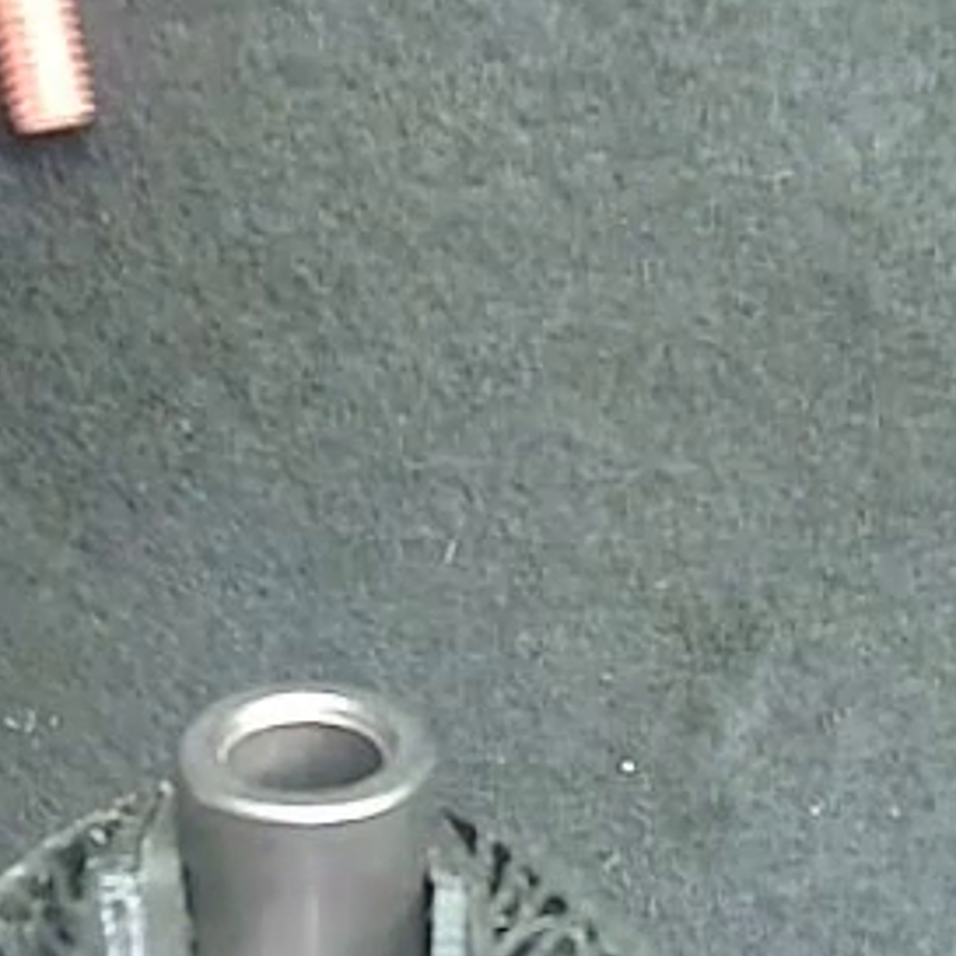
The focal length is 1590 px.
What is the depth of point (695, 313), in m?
0.18
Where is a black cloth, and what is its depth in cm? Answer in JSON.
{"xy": [782, 281], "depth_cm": 18.0}
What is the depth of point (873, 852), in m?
0.19
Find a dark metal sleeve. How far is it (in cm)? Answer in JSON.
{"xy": [309, 814], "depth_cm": 11.6}
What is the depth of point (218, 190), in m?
0.18
